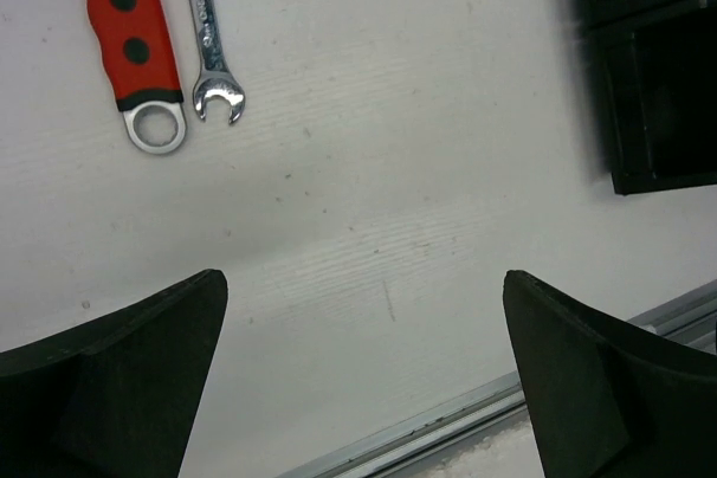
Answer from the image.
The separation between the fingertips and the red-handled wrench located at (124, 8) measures 20.2 centimeters.
